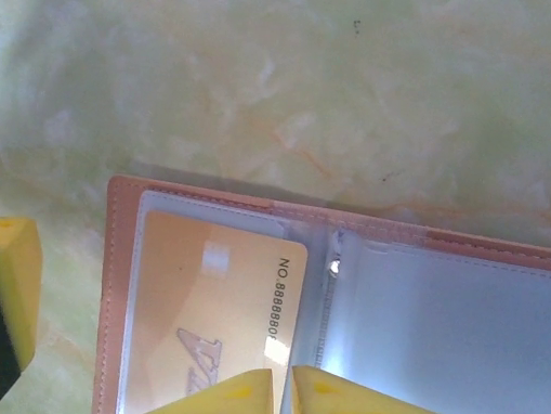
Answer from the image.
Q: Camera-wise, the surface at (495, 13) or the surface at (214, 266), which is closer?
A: The surface at (495, 13) is nearer the lens.
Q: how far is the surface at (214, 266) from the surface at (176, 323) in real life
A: That's roughly 25 mm.
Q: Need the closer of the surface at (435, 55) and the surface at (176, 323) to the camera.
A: The surface at (435, 55), it seems.
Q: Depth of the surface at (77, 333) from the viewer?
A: It's about 159 mm away.
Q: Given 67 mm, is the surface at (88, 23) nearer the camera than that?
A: No
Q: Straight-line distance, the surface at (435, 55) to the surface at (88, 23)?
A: ~118 mm
